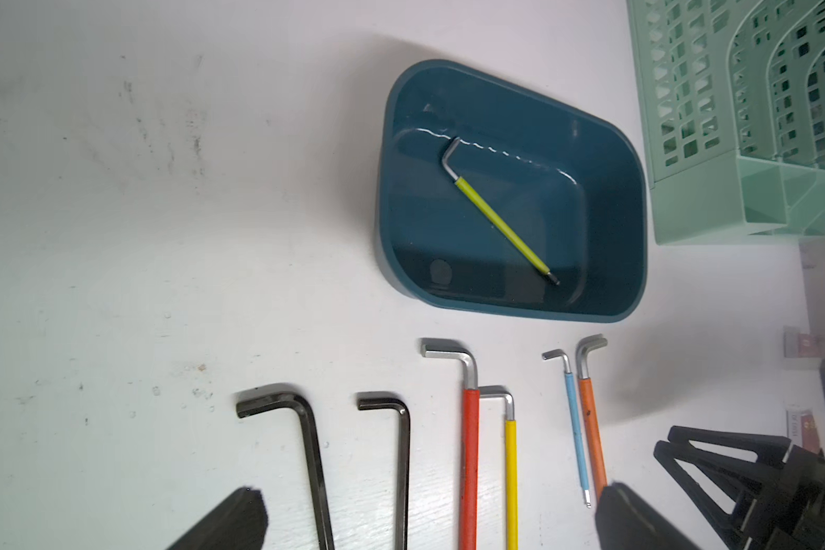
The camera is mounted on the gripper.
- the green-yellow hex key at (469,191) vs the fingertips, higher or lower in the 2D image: higher
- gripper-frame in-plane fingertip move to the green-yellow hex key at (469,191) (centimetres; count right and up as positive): [3.2, 2.8]
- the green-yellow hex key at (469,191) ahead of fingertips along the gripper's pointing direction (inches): 10.2
